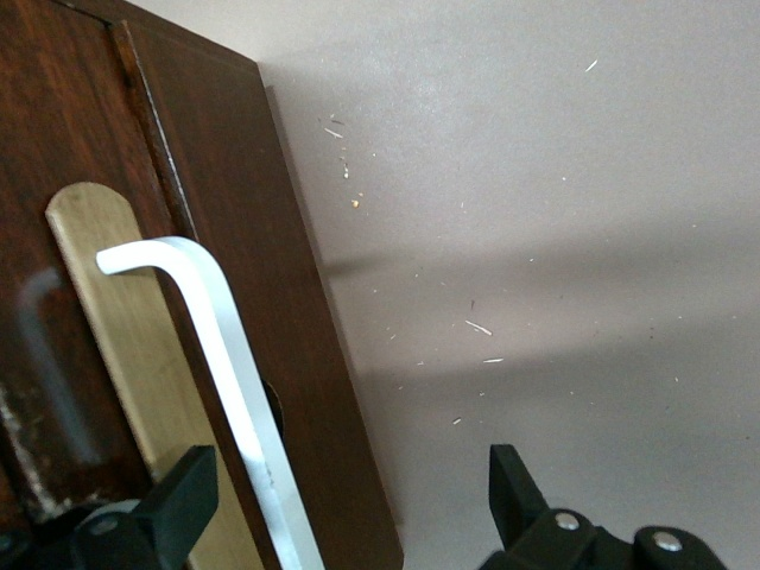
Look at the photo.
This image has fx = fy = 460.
fingertip aim correction toward the white handle = 4.8 centimetres to the left, then 7.4 centimetres up.
the white handle distance from lens = 13.4 centimetres.
